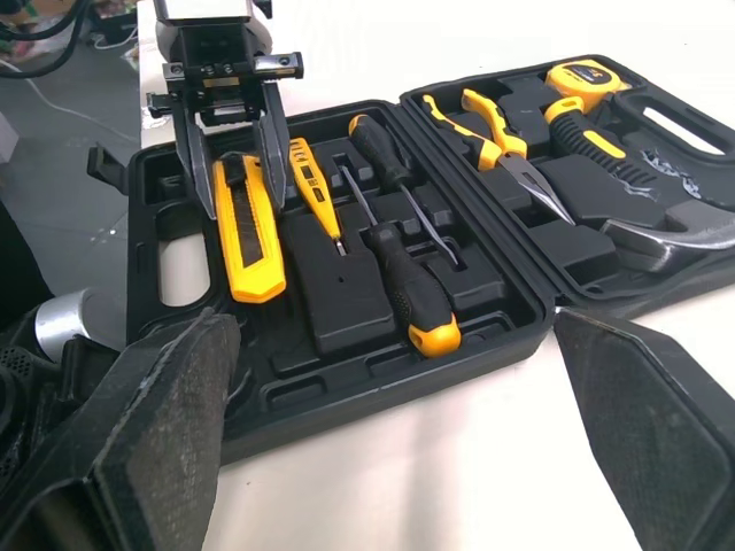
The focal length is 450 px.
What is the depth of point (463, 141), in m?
0.306
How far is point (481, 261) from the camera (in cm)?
23.8
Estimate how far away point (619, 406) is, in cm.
7.5
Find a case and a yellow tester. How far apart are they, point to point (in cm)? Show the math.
Case: at (327, 358), depth ≈ 21.1 cm
Yellow tester: at (248, 234), depth ≈ 22.6 cm
Gap in the image plane ≈ 7.2 cm
Depth gap = 22.6 − 21.1 = 1.5 cm
Total distance = √(gap in the image plane² + depth gap²) = √(7.2² + 1.5²) = 7.4 cm
